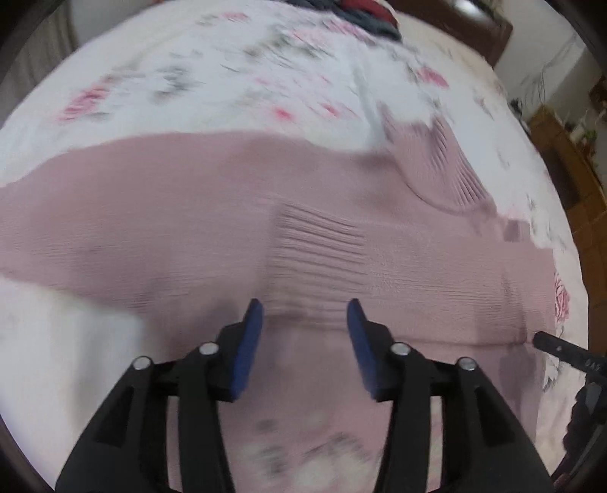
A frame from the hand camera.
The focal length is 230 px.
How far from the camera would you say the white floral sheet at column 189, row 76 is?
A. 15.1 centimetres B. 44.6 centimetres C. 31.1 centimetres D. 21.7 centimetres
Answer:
D
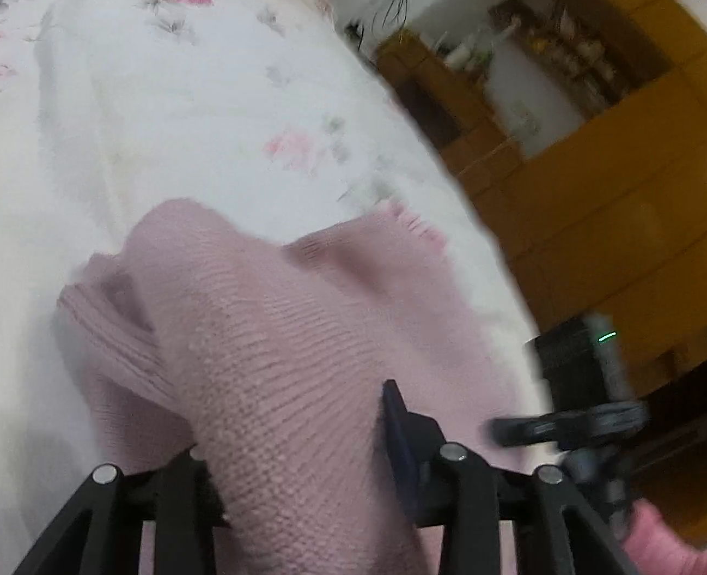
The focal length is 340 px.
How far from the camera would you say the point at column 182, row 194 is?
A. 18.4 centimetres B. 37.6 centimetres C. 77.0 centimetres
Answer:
A
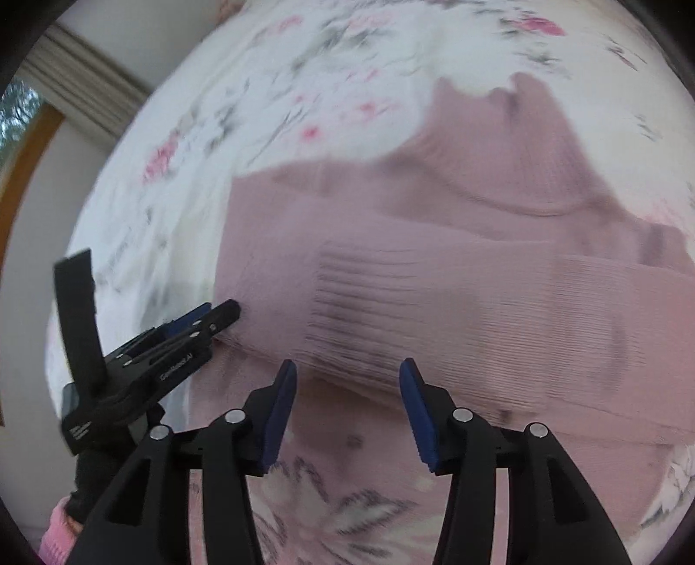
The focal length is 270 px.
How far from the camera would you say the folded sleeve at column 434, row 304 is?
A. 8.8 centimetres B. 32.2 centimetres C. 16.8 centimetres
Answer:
C
